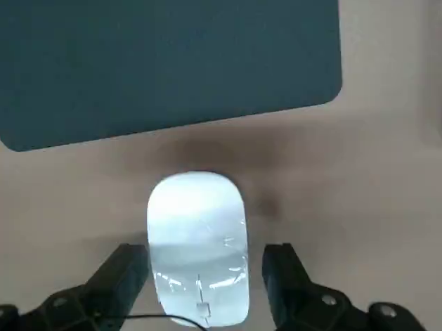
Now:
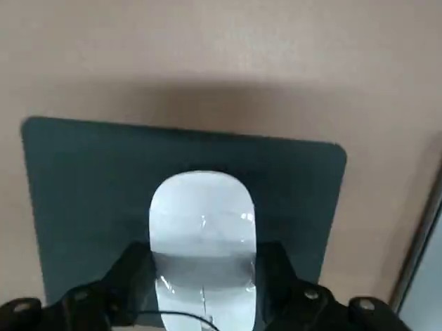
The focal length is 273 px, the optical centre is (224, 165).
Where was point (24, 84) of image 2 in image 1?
out of view
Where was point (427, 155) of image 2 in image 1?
out of view
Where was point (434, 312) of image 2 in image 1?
out of view
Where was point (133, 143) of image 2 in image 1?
out of view
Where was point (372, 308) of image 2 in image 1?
on the gripper
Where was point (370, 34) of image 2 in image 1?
out of view
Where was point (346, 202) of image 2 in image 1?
out of view
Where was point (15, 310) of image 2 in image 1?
on the gripper
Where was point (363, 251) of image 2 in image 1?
out of view
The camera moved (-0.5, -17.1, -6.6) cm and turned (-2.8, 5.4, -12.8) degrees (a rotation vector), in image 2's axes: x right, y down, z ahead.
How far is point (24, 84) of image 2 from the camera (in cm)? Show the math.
Same point in image 1: out of view, so can't triangulate
Estimated depth ≈ 16.4 cm
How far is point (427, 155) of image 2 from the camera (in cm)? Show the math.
Same point in image 1: out of view, so can't triangulate
Estimated depth ≈ 16.6 cm
